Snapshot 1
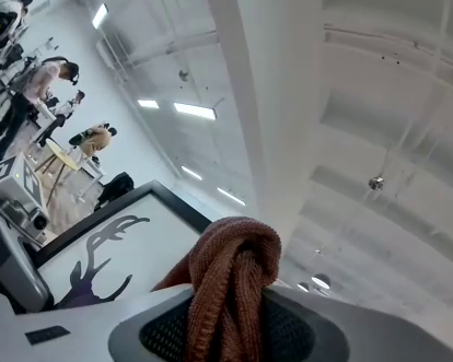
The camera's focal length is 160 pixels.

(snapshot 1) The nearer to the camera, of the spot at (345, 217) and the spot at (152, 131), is the spot at (345, 217).
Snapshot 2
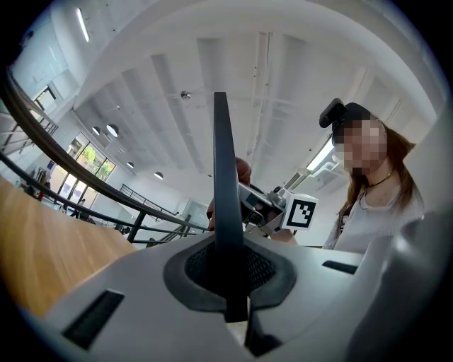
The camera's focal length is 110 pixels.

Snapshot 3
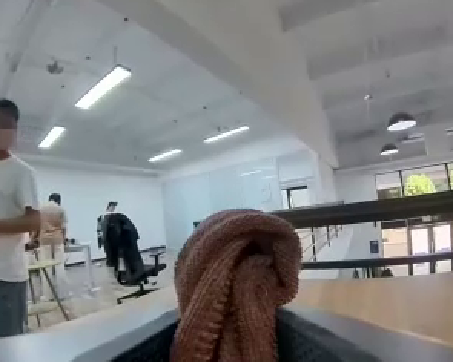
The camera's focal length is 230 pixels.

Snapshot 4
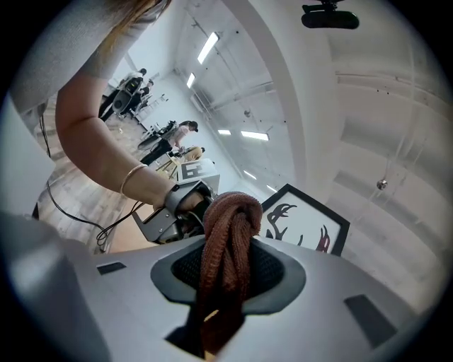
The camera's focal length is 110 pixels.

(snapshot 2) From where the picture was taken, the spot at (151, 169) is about 6.42 metres away.
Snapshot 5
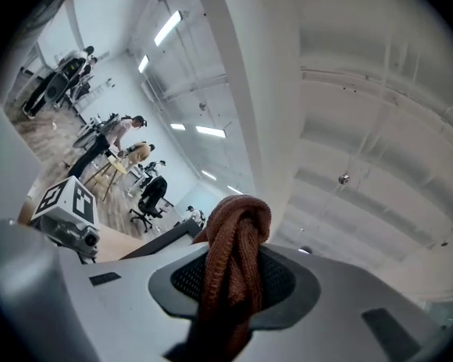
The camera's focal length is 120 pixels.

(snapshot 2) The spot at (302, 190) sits 2.86 metres from the camera.
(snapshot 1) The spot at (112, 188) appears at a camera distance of 2.36 metres.
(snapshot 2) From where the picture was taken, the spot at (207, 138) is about 3.68 metres away.
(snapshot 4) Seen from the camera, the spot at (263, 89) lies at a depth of 2.24 metres.
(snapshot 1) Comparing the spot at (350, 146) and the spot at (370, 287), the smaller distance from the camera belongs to the spot at (350, 146).
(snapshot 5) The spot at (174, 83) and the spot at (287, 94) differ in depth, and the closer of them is the spot at (287, 94).
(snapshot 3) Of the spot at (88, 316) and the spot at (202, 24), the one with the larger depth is the spot at (202, 24).
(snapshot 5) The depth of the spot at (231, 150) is 4.98 metres.
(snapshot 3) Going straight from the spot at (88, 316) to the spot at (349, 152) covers 7.46 metres.
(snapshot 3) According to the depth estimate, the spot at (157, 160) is 7.16 metres from the camera.
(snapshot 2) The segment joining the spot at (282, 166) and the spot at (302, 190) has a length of 1.00 metres.
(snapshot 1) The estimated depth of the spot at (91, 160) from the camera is 3.41 metres.
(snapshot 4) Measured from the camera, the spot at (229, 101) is 3.75 metres away.
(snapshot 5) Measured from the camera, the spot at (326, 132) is 1.82 metres away.
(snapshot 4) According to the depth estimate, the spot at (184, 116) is 5.25 metres from the camera.
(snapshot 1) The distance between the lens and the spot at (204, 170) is 7.03 metres.
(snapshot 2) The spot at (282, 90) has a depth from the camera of 1.59 metres.
